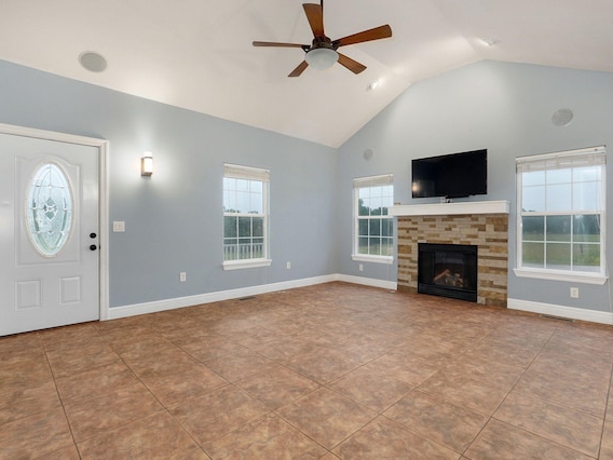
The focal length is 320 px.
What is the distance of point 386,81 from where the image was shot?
5381 millimetres

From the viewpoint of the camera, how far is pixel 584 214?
4.22 meters

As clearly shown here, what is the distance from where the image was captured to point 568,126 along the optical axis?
4219mm

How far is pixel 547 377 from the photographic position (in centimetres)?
258

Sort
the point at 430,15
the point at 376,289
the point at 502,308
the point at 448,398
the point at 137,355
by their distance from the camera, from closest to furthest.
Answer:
the point at 448,398
the point at 137,355
the point at 430,15
the point at 502,308
the point at 376,289

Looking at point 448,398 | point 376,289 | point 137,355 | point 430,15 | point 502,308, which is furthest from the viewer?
point 376,289

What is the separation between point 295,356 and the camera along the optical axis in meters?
2.92

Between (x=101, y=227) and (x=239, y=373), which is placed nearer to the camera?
(x=239, y=373)

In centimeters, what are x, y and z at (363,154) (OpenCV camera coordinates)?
(112, -148, 642)

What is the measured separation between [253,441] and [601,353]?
331 centimetres

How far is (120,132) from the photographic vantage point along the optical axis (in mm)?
4026

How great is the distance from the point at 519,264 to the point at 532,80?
2523mm

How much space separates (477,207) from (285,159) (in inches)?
128

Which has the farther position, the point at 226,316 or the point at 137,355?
the point at 226,316

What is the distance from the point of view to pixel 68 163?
368cm

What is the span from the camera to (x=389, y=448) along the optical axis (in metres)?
1.73

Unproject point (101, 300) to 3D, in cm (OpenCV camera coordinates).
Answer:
(-251, 87, 389)

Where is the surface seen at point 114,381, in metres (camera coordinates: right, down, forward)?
(-1.46, 1.15, 2.42)

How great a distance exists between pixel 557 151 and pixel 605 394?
317 cm

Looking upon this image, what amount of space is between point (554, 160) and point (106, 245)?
590 centimetres

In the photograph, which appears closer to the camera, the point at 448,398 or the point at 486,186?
the point at 448,398

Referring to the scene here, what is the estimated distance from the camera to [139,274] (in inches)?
165

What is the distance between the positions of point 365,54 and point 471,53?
5.07 ft
